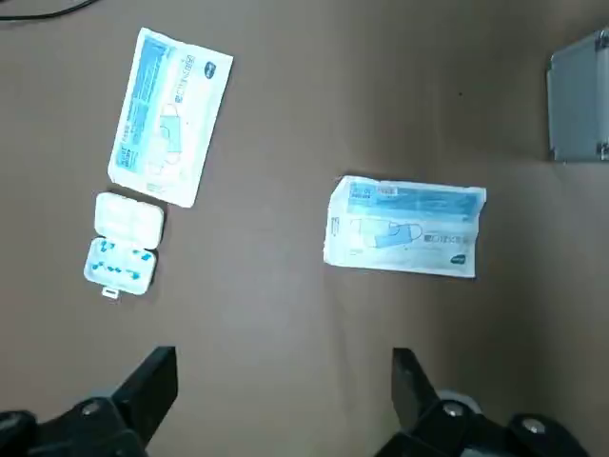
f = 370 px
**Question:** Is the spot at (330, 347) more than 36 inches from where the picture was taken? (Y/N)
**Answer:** N

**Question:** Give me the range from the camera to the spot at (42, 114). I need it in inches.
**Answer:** roughly 23.2 inches

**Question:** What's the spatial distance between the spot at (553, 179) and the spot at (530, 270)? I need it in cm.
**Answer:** roughly 14.9 centimeters

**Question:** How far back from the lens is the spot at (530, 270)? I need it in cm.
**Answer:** roughly 59.7 centimeters

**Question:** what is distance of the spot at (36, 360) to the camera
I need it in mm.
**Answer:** roughly 667 millimeters

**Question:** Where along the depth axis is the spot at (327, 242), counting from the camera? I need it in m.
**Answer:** roughly 0.598 meters

